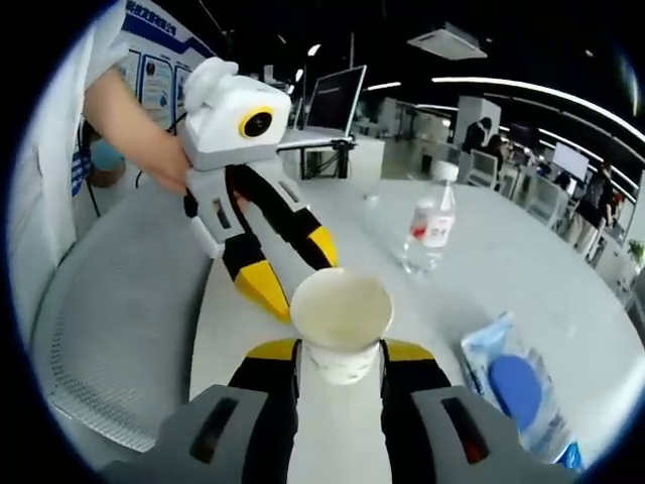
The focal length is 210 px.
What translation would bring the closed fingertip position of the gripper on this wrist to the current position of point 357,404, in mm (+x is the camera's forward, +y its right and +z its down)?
(34, 9, 96)

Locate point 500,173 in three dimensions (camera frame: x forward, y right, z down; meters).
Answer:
(2.255, 2.343, -1.038)

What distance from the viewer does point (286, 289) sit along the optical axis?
0.28m

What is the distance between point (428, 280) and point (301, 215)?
0.787ft

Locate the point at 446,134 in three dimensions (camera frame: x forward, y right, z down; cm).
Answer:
(375.9, 242.2, -245.4)

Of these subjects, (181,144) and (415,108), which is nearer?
(181,144)

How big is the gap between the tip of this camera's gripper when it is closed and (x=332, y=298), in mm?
27

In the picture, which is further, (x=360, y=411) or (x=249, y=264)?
(x=360, y=411)

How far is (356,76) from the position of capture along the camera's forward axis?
484 millimetres

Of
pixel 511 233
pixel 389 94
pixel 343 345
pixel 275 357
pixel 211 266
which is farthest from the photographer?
pixel 389 94

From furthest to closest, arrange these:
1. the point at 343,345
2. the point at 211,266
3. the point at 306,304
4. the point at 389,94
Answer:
the point at 389,94, the point at 211,266, the point at 306,304, the point at 343,345

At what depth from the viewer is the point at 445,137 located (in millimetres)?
3816

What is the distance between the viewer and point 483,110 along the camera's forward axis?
2851mm

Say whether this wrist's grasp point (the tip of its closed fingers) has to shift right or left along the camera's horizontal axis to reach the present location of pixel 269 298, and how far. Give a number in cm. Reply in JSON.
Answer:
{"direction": "left", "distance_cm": 5.3}

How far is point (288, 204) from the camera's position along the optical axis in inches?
6.69

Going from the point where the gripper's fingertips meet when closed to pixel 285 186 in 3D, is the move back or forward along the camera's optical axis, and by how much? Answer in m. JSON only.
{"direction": "forward", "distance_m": 0.049}

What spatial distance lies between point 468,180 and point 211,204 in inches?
131.00

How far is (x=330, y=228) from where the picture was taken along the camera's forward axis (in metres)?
0.43

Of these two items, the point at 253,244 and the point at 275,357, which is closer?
the point at 275,357

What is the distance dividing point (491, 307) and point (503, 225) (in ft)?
1.41

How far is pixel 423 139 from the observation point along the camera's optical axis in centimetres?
402.4

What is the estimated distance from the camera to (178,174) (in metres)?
0.14

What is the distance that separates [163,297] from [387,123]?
515.2cm

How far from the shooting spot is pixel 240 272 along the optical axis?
12.0cm

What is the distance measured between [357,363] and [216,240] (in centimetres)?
12.0

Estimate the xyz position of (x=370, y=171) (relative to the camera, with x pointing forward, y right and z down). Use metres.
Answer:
(2.091, 0.350, -0.769)

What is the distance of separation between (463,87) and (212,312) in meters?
5.60
